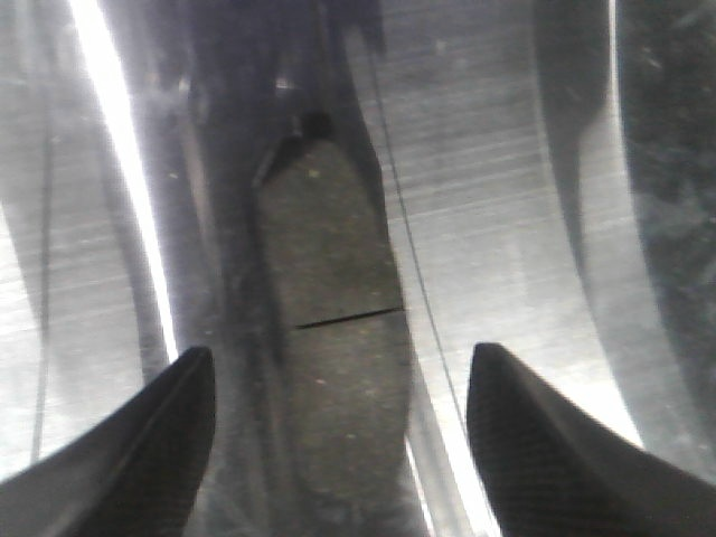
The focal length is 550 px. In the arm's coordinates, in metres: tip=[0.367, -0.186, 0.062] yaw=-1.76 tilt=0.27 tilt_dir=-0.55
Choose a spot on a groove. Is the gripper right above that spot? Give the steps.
Groove: at (348, 318)
Going straight down, the gripper lands at: (327, 326)
Gap right in the picture ≈ 0.006 m
Gap up in the picture ≈ 0.002 m
Picture right, in the arm's axes = (cos(yaw), sin(yaw)) = (cos(-1.76), sin(-1.76)) = (-0.188, -0.982)
Picture up, in the arm's axes = (-sin(yaw), cos(yaw)) = (0.982, -0.188)
Move = gap right × picture right + gap up × picture up = 0.006 × (-0.188, -0.982) + 0.002 × (0.982, -0.188) = (0.001, -0.006) m
Target = tip + move = (0.367, -0.186) + (0.001, -0.006) = (0.368, -0.192) m
Distance to move = √(0.001² + (-0.006)²) = 0.006 m
Lined up (within 0.02 m)? 0.006 < 0.02, so yes
